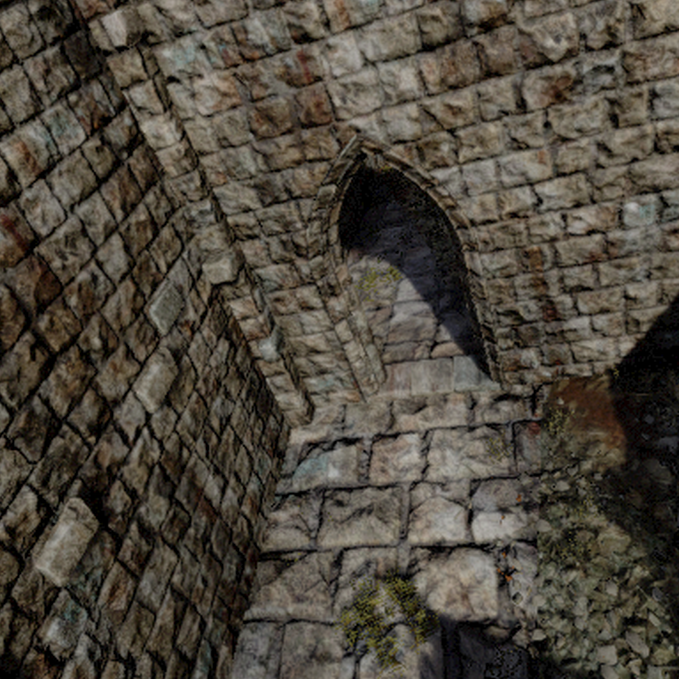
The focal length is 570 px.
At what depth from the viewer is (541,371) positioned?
8.06 meters

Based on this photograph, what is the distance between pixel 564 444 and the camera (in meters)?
7.37

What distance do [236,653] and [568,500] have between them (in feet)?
13.8

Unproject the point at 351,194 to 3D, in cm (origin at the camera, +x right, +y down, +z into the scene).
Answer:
(33, -359, 1349)

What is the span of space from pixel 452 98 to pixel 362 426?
4962mm

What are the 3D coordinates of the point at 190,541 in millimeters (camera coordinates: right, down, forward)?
(-1590, 2137, 6510)

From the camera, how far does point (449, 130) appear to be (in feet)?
19.1

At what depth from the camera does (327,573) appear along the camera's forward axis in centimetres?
729

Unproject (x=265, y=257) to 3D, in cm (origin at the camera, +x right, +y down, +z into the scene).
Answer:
(-96, -110, 742)

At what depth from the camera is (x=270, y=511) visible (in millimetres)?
8221

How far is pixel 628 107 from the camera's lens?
17.5 feet

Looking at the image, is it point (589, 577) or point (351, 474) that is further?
point (351, 474)

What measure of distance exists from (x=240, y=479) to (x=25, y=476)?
323cm

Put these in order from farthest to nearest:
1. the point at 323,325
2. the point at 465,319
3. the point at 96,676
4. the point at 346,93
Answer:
the point at 465,319 > the point at 323,325 > the point at 346,93 > the point at 96,676

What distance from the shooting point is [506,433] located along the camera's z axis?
7813mm

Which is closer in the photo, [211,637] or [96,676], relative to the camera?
[96,676]

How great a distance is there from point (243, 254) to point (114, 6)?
3.15 meters

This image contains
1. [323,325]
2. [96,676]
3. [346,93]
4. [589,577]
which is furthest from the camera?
[323,325]

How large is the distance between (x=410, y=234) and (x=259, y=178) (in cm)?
652

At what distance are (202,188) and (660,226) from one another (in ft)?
17.4

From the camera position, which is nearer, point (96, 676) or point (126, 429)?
point (96, 676)

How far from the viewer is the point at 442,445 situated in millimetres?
8020

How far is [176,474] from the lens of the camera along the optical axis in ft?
21.1
